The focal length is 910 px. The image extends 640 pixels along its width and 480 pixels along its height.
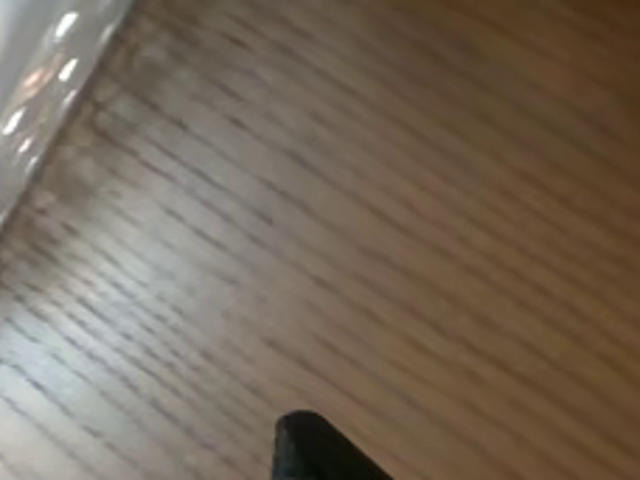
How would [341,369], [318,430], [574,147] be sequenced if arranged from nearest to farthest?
[318,430] → [574,147] → [341,369]

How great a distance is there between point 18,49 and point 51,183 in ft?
0.087

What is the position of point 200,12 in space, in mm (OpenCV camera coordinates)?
(-19, -37, 146)

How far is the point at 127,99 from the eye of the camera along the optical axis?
15.5cm

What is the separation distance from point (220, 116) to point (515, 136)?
0.046 meters

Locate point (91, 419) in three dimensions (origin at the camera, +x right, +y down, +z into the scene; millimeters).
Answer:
(-47, 37, 186)

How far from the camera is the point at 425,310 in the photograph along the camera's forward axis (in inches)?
6.48

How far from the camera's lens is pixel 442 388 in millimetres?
170

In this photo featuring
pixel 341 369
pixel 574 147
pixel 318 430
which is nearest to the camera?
pixel 318 430

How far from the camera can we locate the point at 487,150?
151 mm

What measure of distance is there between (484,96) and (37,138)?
7.6cm

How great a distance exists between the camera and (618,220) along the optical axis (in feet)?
0.503

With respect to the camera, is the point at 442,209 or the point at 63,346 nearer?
the point at 442,209

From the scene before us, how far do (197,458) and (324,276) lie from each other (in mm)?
50

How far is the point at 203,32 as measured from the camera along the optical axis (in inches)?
5.82

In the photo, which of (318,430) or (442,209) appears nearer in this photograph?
(318,430)

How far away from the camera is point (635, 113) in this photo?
146 millimetres

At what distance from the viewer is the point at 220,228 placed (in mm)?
163

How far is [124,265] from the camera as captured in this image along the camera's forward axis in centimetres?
16.9

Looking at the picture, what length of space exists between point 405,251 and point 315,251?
1.5cm

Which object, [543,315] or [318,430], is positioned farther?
[543,315]

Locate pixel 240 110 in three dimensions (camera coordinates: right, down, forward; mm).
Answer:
(-14, -22, 153)
